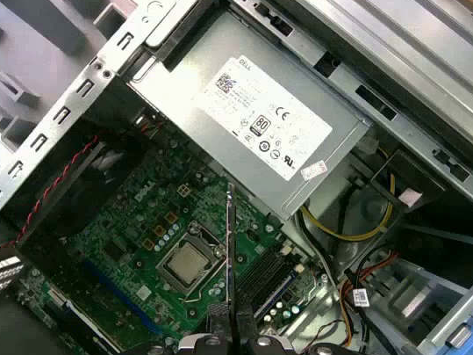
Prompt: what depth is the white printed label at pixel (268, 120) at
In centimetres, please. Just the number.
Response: 21.7

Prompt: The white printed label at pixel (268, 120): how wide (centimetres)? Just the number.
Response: 4.3

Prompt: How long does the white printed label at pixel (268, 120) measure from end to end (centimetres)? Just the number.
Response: 7.7

